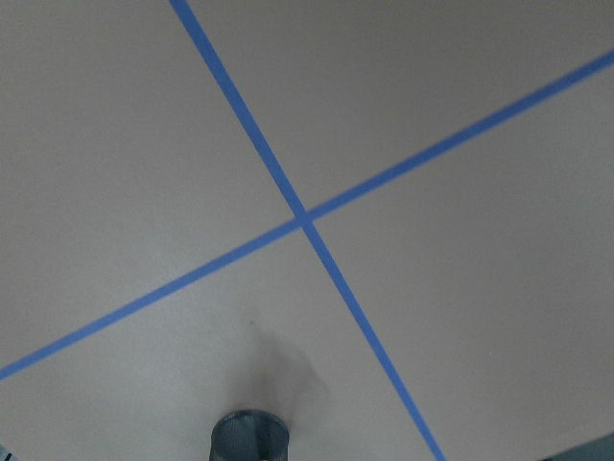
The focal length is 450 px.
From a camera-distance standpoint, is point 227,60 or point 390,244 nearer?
point 227,60

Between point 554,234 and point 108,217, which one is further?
point 554,234

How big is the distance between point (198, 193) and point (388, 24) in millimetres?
193

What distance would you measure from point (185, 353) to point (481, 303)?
0.292 metres

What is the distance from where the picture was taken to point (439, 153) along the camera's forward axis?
14.21 inches

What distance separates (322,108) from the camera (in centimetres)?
34.0

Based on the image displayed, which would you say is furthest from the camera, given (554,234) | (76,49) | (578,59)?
(554,234)

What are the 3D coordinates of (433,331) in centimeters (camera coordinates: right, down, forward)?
(12.5, 9.8, 44.0)

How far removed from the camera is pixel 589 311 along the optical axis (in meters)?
0.439

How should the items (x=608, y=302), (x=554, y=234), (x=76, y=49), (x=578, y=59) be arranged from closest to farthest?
(x=76, y=49)
(x=578, y=59)
(x=554, y=234)
(x=608, y=302)

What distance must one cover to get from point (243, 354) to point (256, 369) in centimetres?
2.3

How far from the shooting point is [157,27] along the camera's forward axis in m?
0.310

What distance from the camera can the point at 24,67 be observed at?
31.7cm

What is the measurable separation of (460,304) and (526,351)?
9.8cm

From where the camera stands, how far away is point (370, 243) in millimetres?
394

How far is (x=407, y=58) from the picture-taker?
32.8 cm

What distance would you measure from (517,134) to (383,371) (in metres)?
0.262

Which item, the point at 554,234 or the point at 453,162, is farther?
the point at 554,234

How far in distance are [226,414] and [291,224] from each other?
23.6cm

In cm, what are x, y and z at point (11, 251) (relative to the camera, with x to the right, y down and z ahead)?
(-25.3, 1.6, 37.9)

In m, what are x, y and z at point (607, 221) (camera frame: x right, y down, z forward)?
(0.268, -0.010, 0.395)

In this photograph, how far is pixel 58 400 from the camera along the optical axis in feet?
1.496

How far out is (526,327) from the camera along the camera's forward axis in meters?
0.444
